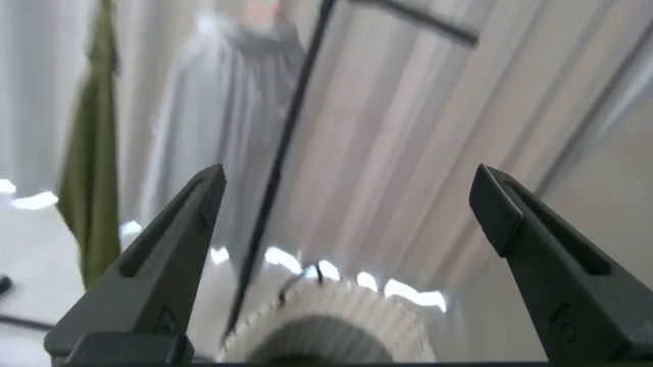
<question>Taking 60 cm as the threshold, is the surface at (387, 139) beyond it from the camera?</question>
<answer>yes</answer>
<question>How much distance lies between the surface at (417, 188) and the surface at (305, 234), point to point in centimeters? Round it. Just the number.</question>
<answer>56</answer>
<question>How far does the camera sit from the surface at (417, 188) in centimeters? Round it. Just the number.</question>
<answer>148</answer>
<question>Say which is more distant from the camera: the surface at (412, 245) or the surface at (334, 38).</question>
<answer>surface at (412, 245)</answer>
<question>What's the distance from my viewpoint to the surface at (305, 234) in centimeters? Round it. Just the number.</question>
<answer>155</answer>
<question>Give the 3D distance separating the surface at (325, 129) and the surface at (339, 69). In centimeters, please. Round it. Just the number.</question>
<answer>24</answer>
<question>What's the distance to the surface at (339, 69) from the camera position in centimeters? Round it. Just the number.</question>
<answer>123</answer>
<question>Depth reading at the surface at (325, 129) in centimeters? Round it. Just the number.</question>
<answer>133</answer>
